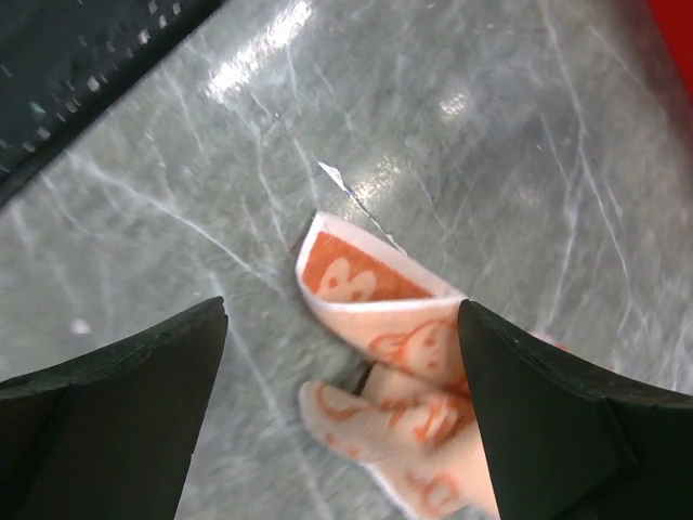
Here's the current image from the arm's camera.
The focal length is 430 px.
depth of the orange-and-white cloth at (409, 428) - 219 millimeters
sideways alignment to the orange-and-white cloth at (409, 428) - right by 34 millimeters
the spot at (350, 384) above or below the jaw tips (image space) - below
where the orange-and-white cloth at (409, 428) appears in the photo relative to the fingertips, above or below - below
